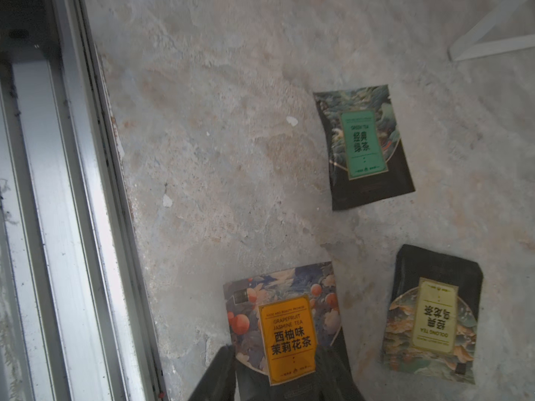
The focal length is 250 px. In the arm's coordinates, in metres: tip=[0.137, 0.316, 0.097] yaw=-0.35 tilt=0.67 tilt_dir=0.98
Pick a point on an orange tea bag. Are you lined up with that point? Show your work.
Orange tea bag: pixel (287, 324)
Where the gripper would land if lowered straight down: (254, 314)
Error right in the image ≈ 0.023 m
Error up in the image ≈ -0.008 m
Image right, in the arm's axes = (cos(yaw), sin(yaw)) = (cos(-0.35), sin(-0.35)) = (0.939, -0.343)
Image up, in the arm's axes = (-sin(yaw), cos(yaw)) = (0.343, 0.939)
Move = error right · image right + error up · image up = 0.023 · (0.939, -0.343) + (-0.008) · (0.343, 0.939) = (0.019, -0.015) m
Target = tip + move = (0.137, 0.316) + (0.019, -0.015) = (0.156, 0.301) m
Distance to move = √(0.019² + (-0.015)²) = 0.024 m
Lined up (within 0.02 m)? 0.024 ≥ 0.02, so no
